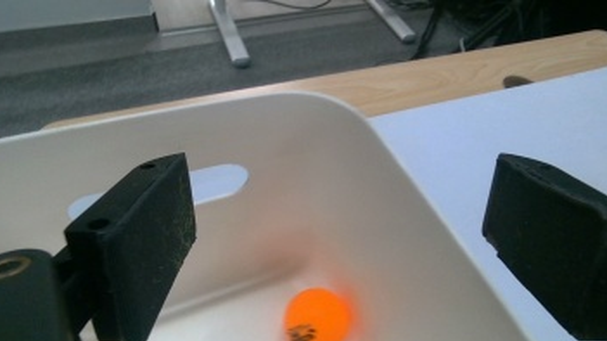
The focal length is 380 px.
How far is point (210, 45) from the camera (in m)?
1.541
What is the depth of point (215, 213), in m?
0.208
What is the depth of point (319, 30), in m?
1.712
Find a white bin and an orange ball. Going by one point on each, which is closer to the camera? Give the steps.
White bin: pixel (434, 260), depth ≈ 14.1 cm
Orange ball: pixel (319, 319), depth ≈ 22.6 cm
Depths: 14.1 < 22.6
Closer: white bin
